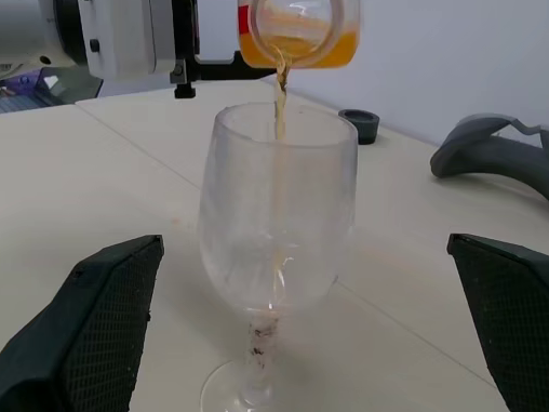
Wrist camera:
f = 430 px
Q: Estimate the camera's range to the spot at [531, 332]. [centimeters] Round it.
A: 7 cm
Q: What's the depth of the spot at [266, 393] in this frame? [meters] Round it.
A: 0.27 m
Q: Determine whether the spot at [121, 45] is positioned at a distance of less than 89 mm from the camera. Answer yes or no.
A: No
